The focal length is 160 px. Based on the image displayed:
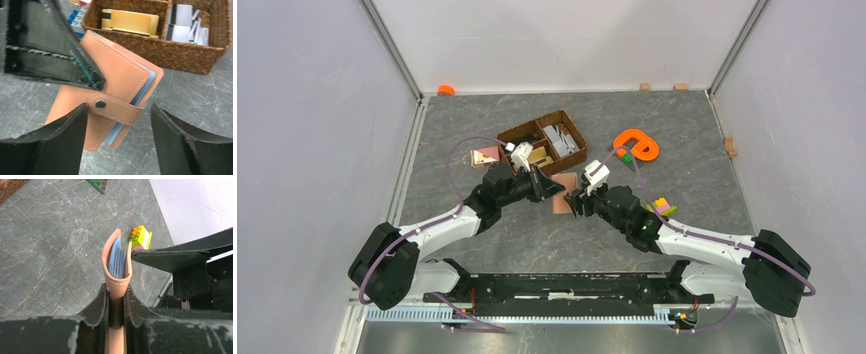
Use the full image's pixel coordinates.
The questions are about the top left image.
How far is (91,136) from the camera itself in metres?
0.159

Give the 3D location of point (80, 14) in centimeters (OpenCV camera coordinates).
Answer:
(-8.1, -16.3, 35.3)

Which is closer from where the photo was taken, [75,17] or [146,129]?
[146,129]

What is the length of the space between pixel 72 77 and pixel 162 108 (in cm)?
20.0

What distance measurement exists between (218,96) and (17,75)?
31.9 centimetres

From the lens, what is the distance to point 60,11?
0.134 metres

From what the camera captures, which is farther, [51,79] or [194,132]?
[51,79]

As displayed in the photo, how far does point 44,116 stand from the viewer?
11.84 inches

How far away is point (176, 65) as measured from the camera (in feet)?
1.005

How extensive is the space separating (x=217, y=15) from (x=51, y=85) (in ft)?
1.247

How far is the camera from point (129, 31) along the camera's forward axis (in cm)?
34.4

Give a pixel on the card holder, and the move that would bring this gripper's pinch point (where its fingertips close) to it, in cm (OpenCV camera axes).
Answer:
(120, 71), offset (0.1, -3.2, -0.7)

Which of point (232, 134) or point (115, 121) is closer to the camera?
point (115, 121)

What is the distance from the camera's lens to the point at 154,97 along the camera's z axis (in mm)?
300

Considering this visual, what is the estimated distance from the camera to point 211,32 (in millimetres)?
349

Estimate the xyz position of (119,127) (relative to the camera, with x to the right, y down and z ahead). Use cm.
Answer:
(0.3, 4.3, 16.9)

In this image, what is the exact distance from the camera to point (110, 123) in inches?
6.23

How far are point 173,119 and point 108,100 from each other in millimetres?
65
